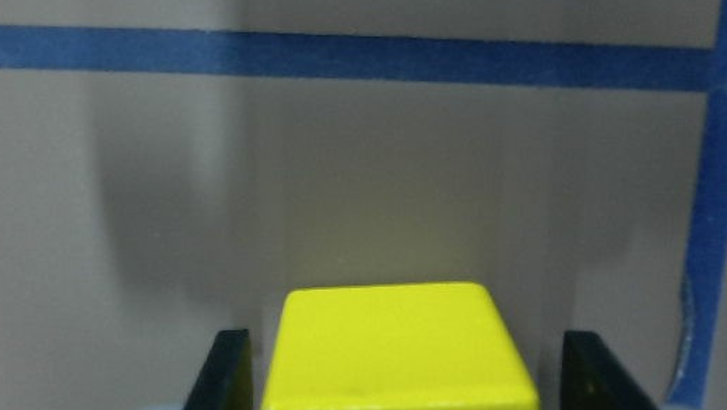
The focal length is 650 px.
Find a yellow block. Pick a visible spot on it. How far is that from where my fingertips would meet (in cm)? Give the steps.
Where the fingertips would meet: pixel (397, 305), depth ≈ 15.9 cm
Yellow block: pixel (399, 382), depth ≈ 12.3 cm
Ahead = object depth - fingertip depth = 12.3 - 15.9 = -3.6 cm
Right of the fingertips ≈ -0.2 cm
Down from the fingertips ≈ 0.6 cm
Distance = sqrt(ahead^2 + right^2 + down^2) = sqrt((-3.6)^2 + (-0.2)^2 + 0.6^2) = 3.7 cm
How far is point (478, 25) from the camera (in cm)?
15.4
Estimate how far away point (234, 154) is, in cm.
16.1
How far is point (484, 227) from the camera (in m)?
0.167
